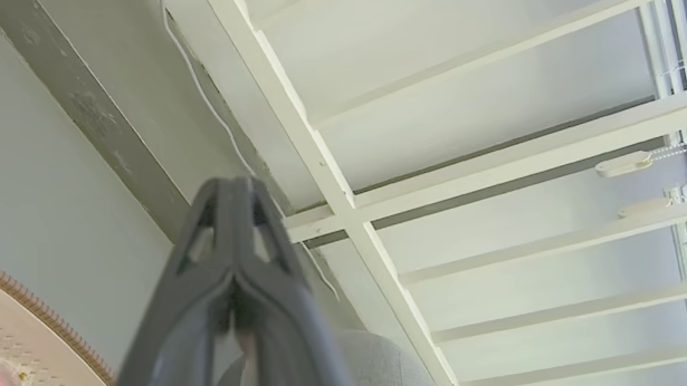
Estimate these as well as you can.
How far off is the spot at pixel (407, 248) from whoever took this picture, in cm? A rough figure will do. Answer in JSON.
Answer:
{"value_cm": 125}
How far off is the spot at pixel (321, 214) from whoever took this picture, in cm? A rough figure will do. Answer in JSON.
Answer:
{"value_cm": 98}
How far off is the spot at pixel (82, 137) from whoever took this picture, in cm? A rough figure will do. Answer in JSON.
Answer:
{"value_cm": 70}
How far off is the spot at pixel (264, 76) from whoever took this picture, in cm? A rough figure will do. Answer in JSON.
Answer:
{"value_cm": 79}
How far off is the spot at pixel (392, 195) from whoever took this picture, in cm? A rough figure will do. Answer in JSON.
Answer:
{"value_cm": 96}
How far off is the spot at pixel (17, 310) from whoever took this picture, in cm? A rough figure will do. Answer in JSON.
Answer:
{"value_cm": 39}
